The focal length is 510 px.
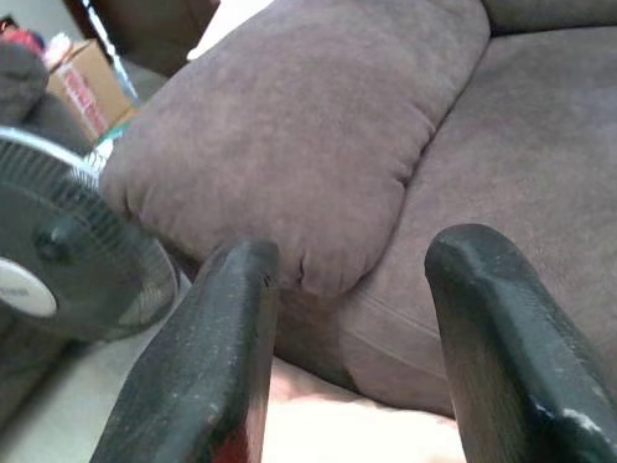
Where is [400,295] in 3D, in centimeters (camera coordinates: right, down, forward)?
(7.9, 5.5, 43.4)

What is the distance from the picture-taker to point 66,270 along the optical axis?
2.058 feet

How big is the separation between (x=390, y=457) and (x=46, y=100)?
29.42 inches

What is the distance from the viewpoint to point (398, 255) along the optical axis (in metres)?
0.444

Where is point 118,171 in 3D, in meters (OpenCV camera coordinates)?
(-0.166, -0.052, 0.445)

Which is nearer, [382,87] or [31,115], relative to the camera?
[382,87]

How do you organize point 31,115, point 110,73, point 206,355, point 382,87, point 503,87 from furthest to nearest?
1. point 110,73
2. point 31,115
3. point 503,87
4. point 382,87
5. point 206,355

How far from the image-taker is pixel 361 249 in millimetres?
409

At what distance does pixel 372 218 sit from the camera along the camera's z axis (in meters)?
0.415

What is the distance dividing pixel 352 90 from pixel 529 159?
0.570 ft

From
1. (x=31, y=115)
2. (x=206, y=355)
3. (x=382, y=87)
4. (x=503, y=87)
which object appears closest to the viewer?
(x=206, y=355)

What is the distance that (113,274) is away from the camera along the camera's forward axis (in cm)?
66.7

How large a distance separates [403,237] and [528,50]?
0.334m

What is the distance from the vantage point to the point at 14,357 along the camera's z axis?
0.858m

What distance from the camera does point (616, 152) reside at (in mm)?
428

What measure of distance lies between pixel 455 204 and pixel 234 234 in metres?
0.199

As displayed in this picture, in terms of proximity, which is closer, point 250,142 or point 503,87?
point 250,142

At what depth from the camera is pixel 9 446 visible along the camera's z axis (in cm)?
94.3

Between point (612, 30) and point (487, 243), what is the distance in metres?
0.642

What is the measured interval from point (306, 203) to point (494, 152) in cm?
20.7

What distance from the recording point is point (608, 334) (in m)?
0.358

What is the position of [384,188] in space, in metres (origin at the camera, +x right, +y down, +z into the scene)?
(0.065, -0.036, 0.429)

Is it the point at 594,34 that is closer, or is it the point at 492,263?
the point at 492,263
